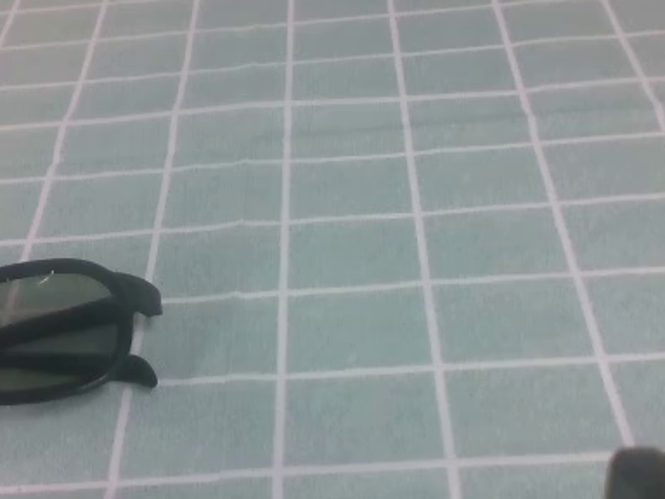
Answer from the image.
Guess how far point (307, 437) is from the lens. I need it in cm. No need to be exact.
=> 31 cm
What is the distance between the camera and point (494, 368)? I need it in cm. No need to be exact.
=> 33 cm
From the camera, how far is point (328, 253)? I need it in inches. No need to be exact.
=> 15 in
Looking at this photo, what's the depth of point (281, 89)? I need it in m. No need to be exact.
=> 0.49 m
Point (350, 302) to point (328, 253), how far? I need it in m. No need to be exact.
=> 0.03 m
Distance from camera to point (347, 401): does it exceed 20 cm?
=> Yes
